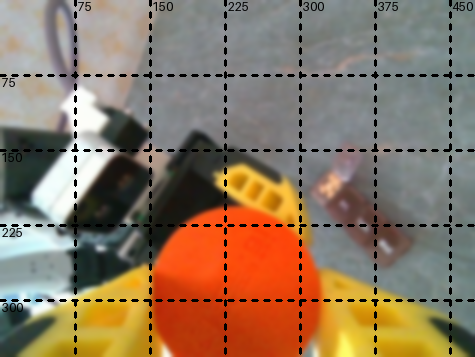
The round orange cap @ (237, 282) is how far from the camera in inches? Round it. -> approx. 3 in
